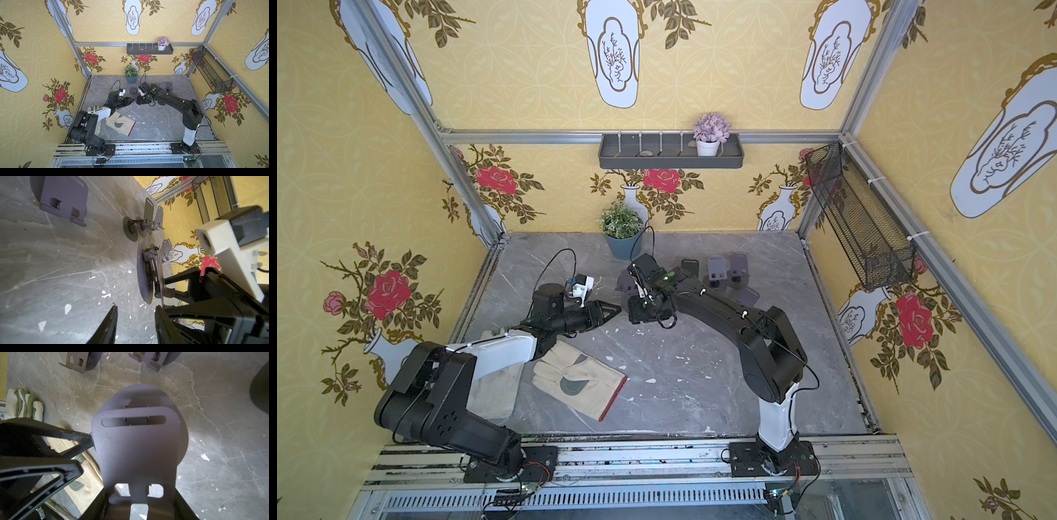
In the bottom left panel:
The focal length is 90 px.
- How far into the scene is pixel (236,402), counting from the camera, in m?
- 0.153 metres from the camera.
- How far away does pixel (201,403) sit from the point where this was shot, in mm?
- Roughly 166 millimetres.
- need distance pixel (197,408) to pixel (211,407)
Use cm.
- That's roughly 2.1 centimetres.
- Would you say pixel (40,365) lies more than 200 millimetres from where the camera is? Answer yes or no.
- Yes.
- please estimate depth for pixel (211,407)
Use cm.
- Looks like 16.3 centimetres.
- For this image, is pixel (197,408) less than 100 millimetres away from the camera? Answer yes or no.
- No.
